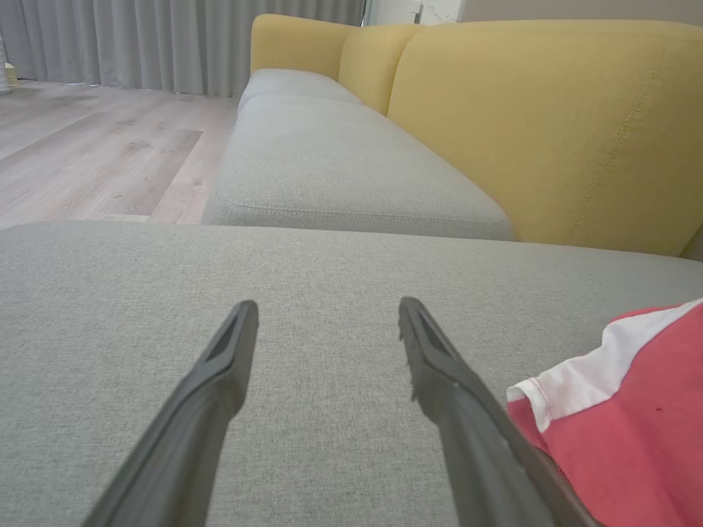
**Question:** Please determine whether the garment seen at x=663, y=416 is closer to the camera than point x=619, y=373.
**Answer:** Yes

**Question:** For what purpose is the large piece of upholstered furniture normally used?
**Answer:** Sitting or lounging

**Question:** Of the two, point x=205, y=478 and point x=393, y=39, which one is farther back? Tell me briefly.
**Answer:** Probably point x=393, y=39.

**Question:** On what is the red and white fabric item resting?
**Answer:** On the grey sofa seat

**Question:** Say the depth of point x=282, y=263. Answer in a sentence.
**Answer:** Point x=282, y=263 sits about 343 mm away.

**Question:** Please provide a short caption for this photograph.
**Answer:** Gripper over a grey and yellow sofa

